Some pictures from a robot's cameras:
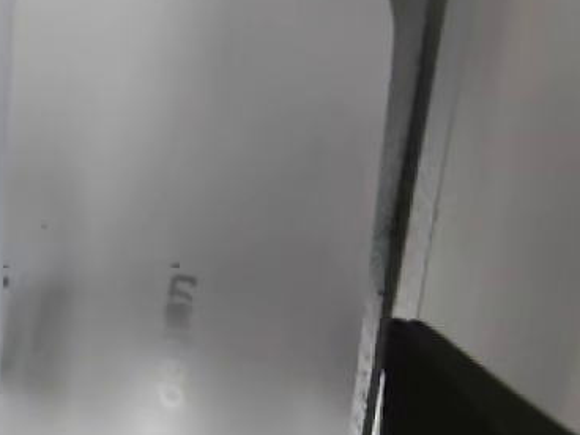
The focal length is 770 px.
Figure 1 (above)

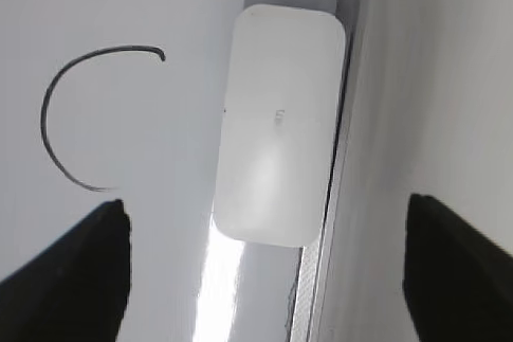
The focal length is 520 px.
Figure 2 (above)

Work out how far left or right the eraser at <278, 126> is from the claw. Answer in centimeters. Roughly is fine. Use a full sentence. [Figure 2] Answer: The lateral move that lines the hand up with the eraser at <278, 126> is 1 centimeter to the right.
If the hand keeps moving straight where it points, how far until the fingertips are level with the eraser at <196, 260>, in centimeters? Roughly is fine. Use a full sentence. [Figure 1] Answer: Along the tool axis, the eraser at <196, 260> sits beyond the tool tip by 2 centimeters.
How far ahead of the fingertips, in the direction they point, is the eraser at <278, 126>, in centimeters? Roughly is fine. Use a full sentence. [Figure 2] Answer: The axial distance from the jaws to the eraser at <278, 126> is 15 centimeters.
